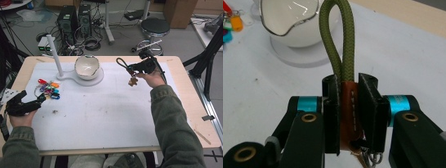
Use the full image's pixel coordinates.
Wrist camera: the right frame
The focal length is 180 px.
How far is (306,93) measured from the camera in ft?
0.96

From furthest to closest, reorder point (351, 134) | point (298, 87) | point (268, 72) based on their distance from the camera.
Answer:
point (268, 72) → point (298, 87) → point (351, 134)

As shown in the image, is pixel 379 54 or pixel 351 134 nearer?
pixel 351 134

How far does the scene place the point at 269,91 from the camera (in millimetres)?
307

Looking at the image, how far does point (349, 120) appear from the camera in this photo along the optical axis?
9.0 centimetres

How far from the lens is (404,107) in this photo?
7.8 cm

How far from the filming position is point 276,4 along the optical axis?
12.27 inches

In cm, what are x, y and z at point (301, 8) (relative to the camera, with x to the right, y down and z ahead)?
(-6.4, -14.3, 33.4)

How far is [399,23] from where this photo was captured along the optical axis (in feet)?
1.07

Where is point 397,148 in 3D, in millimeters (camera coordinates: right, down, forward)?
(24, 24, 68)

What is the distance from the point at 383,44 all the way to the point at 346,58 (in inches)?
9.15

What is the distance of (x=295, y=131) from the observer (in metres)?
0.06

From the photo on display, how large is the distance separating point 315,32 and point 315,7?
0.09 metres

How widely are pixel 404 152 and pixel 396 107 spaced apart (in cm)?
2.2

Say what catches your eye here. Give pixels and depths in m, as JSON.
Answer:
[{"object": "strap", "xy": [338, 37], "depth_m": 0.314}]

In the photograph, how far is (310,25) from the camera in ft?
0.82

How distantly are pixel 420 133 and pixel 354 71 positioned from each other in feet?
0.79

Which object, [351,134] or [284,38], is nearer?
[351,134]
